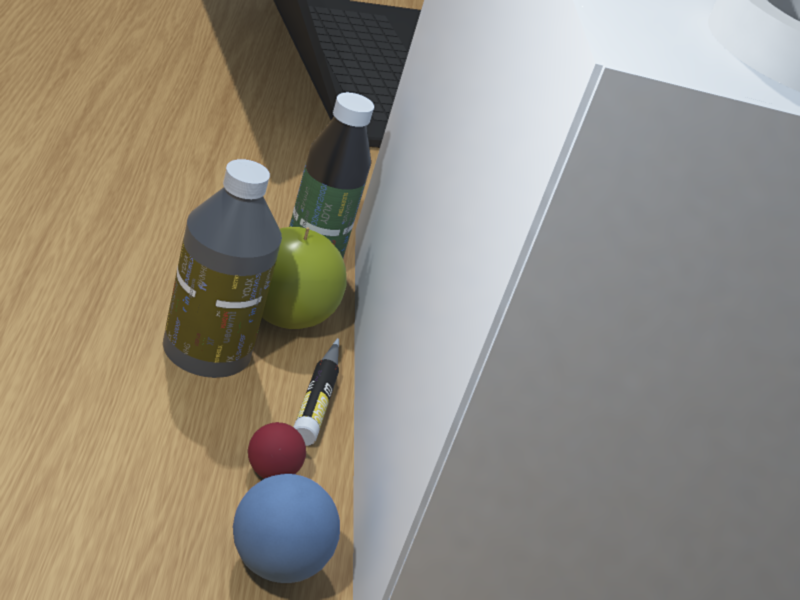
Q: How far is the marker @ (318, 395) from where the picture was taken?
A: 0.893m
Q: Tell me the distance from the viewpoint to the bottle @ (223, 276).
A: 0.850m
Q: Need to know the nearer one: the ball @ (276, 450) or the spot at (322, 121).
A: the ball @ (276, 450)
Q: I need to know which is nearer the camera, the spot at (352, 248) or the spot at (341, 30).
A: the spot at (352, 248)
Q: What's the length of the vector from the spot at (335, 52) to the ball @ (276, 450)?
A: 0.683m
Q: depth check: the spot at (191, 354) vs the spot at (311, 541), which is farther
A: the spot at (191, 354)
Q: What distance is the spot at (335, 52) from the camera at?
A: 1.380m
